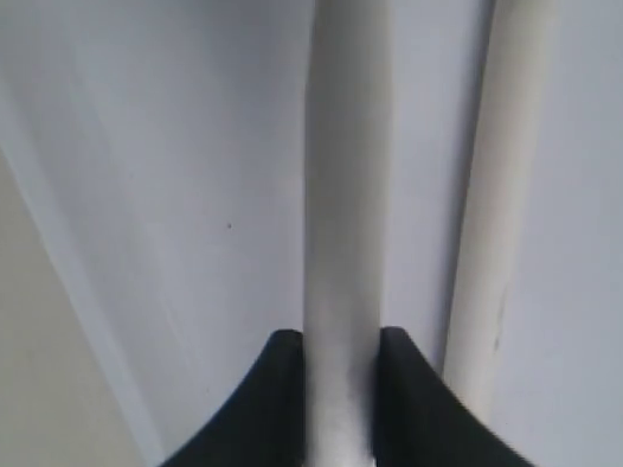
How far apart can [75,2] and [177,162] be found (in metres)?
0.042

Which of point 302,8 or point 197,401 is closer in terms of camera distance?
point 302,8

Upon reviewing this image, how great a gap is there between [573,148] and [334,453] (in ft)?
0.345

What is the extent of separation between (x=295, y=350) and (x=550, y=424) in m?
0.121

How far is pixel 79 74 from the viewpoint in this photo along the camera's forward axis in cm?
13.9

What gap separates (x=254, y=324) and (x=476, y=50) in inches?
3.71

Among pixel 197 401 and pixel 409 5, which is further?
pixel 197 401

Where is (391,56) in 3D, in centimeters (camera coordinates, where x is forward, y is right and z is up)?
(14.0, 1.9, 4.3)

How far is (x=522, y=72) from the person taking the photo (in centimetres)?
14.5

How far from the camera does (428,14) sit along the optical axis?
141 millimetres

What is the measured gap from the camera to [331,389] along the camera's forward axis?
0.329 feet

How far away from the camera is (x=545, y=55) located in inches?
5.72

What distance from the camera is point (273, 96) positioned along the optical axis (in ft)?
0.475

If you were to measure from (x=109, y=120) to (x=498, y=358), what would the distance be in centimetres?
12.8

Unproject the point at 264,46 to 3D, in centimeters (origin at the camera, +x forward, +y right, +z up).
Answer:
(14.0, -1.1, 4.5)

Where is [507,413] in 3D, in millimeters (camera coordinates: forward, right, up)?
(184, 62, -56)

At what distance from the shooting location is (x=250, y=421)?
0.083m

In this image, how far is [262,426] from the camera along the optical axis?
0.082 metres

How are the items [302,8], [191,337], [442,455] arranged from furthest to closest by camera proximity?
[191,337] → [302,8] → [442,455]

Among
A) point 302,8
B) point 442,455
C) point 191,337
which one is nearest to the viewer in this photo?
point 442,455

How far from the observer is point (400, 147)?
0.152 meters

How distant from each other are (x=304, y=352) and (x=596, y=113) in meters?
0.106

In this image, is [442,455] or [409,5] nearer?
[442,455]
